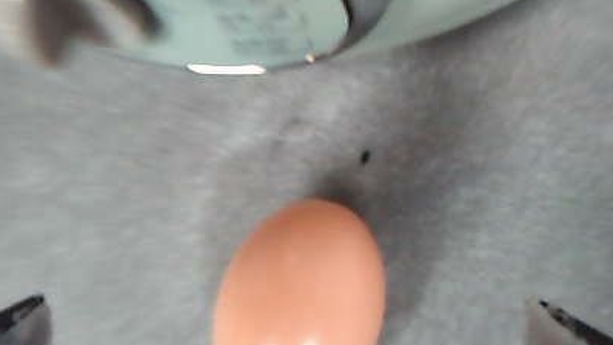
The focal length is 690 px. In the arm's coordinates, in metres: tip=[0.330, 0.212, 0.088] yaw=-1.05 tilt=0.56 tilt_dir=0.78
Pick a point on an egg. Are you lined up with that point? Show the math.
Egg: pixel (298, 310)
Spot straight below the gripper: (324, 312)
Offset right in the picture ≈ -0.006 m
Offset up in the picture ≈ 0.001 m
Picture right, in the arm's axes = (cos(yaw), sin(yaw)) = (cos(-1.05), sin(-1.05)) = (0.498, -0.867)
Picture up, in the arm's axes = (-sin(yaw), cos(yaw)) = (0.867, 0.498)
Move = offset right × picture right + offset up × picture up = -0.006 × (0.498, -0.867) + 0.001 × (0.867, 0.498) = (-0.002, 0.006) m
Target = tip + move = (0.330, 0.212) + (-0.002, 0.006) = (0.328, 0.218) m
Length of the move = √((-0.002)² + 0.006²) = 0.006 m
Lined up (within 0.02 m)? 0.006 < 0.02, so yes
